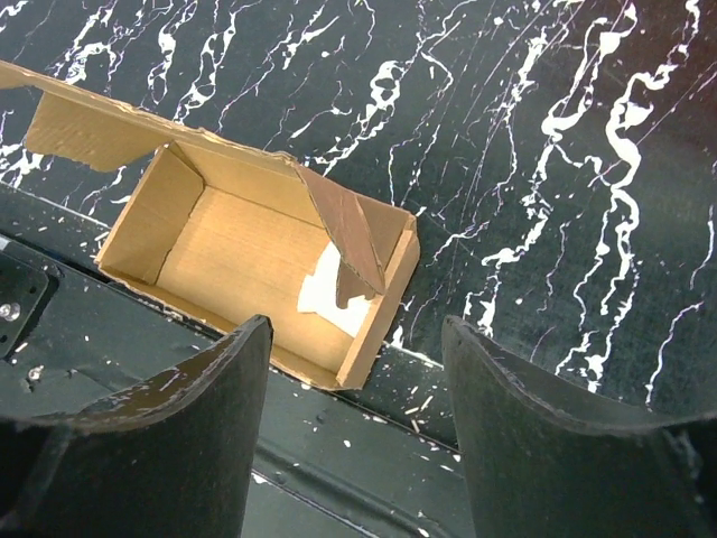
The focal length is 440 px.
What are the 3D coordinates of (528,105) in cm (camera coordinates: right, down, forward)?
(11.5, -11.7, 30.4)

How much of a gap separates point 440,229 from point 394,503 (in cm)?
16.8

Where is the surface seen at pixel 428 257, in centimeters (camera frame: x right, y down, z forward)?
(4.3, -1.1, 28.6)

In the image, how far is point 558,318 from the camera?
0.259m

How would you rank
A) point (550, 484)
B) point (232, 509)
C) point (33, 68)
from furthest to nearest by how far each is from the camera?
point (33, 68) → point (232, 509) → point (550, 484)

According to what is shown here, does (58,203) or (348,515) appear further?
(58,203)

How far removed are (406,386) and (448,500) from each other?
68 mm

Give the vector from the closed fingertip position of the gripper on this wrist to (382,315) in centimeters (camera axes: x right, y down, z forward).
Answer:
(1.3, 0.4, 9.3)

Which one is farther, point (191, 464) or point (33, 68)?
point (33, 68)

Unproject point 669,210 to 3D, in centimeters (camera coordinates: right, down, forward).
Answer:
(18.6, -3.9, 26.4)

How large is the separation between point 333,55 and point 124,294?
24.7 centimetres

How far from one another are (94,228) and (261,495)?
249mm

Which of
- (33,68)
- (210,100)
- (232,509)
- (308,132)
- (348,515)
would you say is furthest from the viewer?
(33,68)

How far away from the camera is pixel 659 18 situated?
0.303 metres

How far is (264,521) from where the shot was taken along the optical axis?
25.4 centimetres

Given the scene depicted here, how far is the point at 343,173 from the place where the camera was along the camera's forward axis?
318 mm

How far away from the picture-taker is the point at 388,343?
0.909ft

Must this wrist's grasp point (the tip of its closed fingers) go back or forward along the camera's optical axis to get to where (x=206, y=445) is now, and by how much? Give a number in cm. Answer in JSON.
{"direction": "back", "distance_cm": 6.4}

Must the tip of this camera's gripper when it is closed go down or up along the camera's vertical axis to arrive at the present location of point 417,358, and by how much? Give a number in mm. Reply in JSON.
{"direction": "down", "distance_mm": 33}

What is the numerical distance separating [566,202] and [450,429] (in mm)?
160

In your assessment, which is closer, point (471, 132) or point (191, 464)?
point (191, 464)

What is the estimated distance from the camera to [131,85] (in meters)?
0.389

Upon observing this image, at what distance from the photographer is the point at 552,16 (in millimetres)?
321

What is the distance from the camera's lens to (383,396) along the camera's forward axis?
0.903 feet

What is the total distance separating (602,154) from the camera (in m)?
0.283

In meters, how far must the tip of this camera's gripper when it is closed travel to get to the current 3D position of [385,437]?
0.133

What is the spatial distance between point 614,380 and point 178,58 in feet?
1.378
